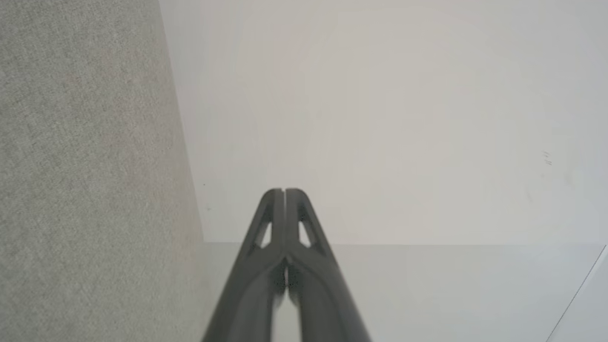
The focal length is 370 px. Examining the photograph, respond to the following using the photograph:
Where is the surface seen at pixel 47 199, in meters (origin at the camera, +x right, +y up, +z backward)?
(-0.135, -0.015, -0.185)

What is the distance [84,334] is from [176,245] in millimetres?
162

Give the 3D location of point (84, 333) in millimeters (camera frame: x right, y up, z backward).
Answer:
(-133, -99, -219)

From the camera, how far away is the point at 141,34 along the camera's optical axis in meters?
0.293

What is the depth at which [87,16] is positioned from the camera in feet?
0.701

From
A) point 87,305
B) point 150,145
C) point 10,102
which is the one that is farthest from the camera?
point 150,145

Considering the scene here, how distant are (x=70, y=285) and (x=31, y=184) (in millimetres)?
67

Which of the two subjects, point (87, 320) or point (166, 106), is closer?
point (87, 320)

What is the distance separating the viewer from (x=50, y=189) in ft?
0.612

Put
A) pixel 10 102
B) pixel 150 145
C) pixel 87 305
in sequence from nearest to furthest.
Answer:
pixel 10 102 → pixel 87 305 → pixel 150 145

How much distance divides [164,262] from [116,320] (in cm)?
9.1

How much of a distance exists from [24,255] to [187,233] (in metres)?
0.249

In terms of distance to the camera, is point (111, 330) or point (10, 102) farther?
point (111, 330)

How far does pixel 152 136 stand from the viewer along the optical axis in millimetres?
313

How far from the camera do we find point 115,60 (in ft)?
0.819

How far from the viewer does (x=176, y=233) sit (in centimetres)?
37.9

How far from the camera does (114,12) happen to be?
0.813ft

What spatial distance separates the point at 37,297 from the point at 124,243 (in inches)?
3.40

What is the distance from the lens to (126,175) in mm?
266

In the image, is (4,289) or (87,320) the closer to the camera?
(4,289)

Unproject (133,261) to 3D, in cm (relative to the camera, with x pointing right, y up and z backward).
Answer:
(-13.2, -7.0, -27.9)

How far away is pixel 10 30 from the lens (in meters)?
0.156

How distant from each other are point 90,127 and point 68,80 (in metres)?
0.033
